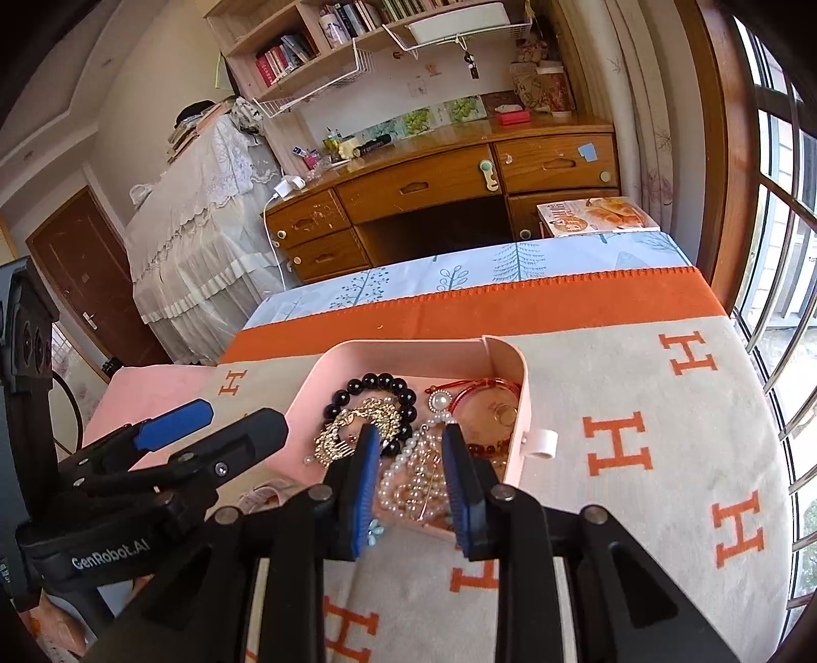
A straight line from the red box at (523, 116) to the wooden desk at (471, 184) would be 29.6 centimetres long.
